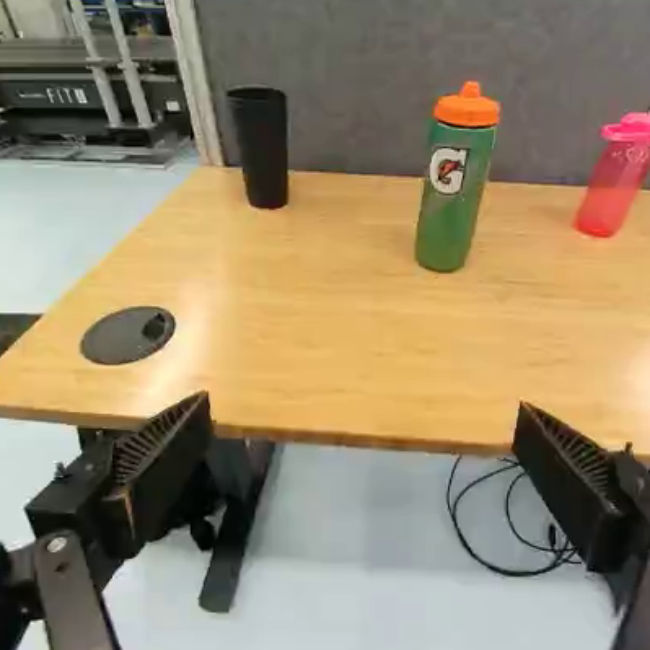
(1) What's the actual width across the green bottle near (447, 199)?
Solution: 7.0cm
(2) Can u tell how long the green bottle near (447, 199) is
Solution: 21.6cm
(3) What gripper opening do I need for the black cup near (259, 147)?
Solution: 7.5cm
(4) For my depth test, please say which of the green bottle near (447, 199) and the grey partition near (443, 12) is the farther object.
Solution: the grey partition
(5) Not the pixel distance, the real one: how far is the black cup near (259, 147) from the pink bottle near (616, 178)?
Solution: 51.5cm
